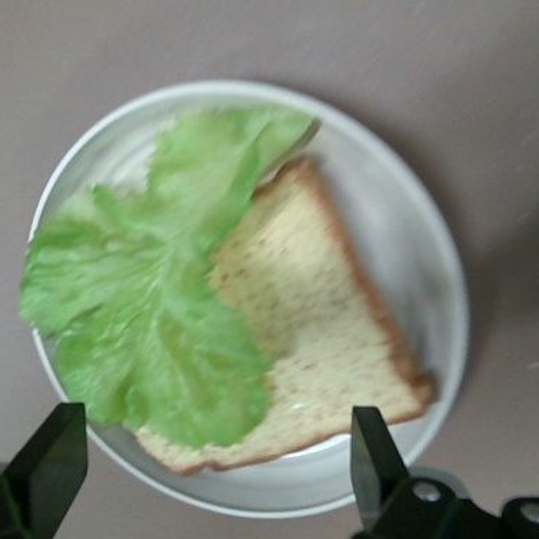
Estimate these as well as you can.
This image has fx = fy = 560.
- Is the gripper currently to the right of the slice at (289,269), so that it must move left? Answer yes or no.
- No
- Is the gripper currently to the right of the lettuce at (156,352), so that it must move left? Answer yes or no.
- Yes
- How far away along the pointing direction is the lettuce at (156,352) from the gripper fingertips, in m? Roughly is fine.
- 0.07 metres
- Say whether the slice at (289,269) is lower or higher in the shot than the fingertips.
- Higher
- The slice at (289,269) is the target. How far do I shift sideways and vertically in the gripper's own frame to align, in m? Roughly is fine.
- 0.02 metres right, then 0.03 metres up
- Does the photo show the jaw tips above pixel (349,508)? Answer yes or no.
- Yes
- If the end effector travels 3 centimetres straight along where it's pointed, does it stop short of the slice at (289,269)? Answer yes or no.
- Yes
